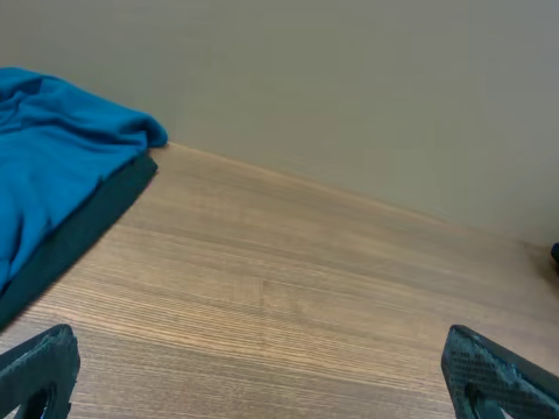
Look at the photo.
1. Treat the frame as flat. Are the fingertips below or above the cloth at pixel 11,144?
below
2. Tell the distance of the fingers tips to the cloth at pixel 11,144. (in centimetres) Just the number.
41.3
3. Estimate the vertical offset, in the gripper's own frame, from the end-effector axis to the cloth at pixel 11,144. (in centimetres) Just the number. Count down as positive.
4.0
